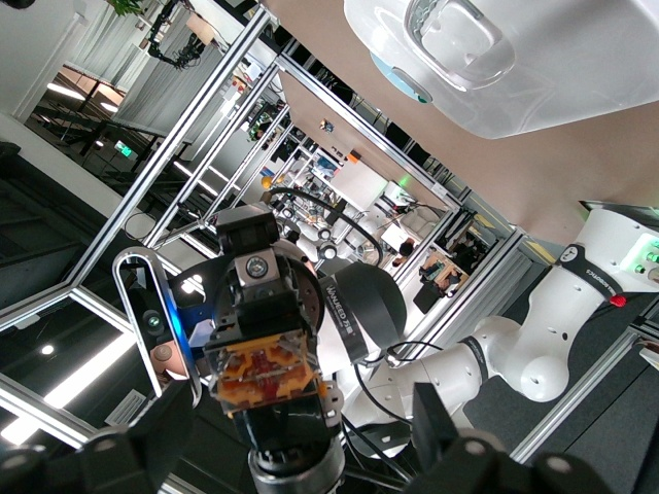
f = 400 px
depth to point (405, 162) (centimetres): 215.1
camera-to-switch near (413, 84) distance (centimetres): 48.6
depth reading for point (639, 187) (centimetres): 64.6
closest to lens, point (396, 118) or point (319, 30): point (319, 30)
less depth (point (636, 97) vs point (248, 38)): point (636, 97)
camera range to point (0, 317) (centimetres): 118.9
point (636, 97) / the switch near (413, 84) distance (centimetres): 27.3
